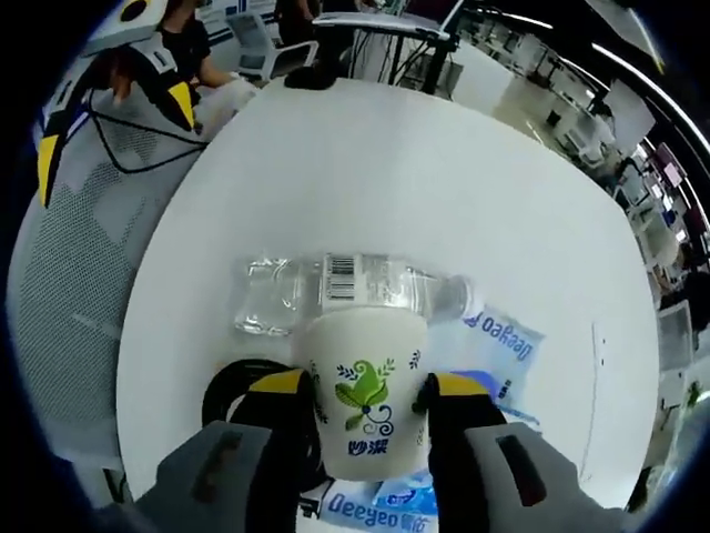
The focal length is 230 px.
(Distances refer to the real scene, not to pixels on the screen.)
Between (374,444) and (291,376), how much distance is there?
0.05 metres

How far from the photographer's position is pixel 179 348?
5.60 inches

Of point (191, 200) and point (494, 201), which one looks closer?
point (191, 200)

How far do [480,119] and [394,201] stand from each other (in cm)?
35.5

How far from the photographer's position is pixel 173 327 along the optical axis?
148 mm

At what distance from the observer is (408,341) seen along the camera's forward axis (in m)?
0.11

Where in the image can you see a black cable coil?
[227, 390]

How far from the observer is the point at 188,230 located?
0.18m

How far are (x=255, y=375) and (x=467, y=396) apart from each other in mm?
138

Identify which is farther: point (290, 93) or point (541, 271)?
point (290, 93)

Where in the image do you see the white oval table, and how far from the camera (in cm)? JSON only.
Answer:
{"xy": [365, 178], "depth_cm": 23.9}

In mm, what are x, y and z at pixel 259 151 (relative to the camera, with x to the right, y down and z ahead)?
(-131, -146, 239)

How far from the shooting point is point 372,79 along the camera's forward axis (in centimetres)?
117.2

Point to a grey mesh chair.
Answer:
[67, 277]

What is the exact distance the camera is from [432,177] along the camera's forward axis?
25.8cm

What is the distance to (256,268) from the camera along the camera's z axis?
0.18 m

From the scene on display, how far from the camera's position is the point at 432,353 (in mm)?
169

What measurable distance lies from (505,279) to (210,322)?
28.1 centimetres

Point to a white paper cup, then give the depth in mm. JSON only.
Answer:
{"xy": [364, 401], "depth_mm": 87}

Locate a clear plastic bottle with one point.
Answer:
[344,292]

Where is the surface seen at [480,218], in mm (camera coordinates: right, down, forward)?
(133, -61, 243)

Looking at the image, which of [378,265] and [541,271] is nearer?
[378,265]
